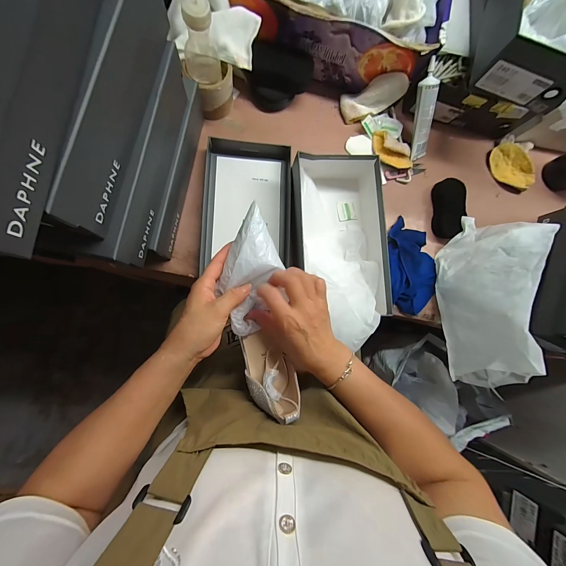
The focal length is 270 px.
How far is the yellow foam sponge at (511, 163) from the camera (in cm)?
62.0
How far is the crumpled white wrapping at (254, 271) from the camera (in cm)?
34.5
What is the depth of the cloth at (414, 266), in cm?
56.1
